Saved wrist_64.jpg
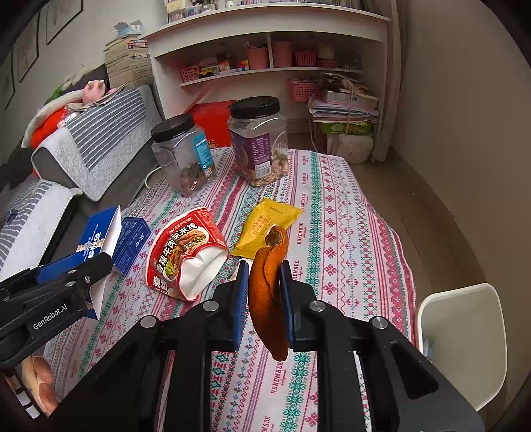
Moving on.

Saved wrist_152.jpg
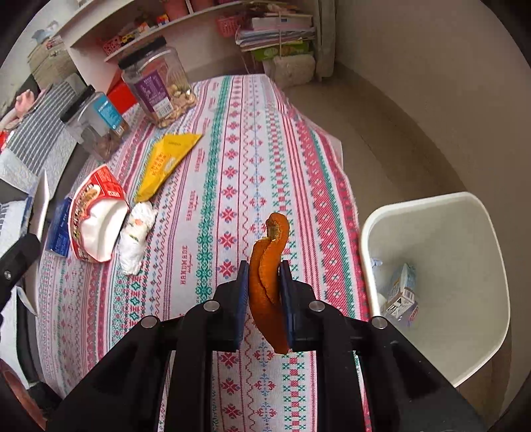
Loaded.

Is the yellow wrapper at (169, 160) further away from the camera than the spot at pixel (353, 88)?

nope

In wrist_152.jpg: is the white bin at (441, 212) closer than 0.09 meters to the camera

nope

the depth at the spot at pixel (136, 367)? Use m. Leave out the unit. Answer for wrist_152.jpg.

0.040

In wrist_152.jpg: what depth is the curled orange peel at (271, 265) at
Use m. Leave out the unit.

0.103

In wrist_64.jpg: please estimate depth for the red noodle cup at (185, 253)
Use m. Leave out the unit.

0.235

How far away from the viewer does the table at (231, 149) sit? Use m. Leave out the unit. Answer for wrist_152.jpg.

0.255

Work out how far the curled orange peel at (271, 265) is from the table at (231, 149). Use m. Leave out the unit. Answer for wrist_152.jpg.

0.195

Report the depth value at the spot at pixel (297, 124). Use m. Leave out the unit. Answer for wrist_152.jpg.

0.267

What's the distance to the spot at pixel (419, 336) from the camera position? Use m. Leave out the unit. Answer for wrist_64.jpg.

0.172

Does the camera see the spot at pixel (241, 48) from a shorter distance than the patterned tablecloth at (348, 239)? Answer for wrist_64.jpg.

nope

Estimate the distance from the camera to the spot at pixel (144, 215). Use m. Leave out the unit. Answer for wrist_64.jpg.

0.410

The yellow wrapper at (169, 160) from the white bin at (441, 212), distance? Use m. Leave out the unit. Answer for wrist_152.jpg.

0.387

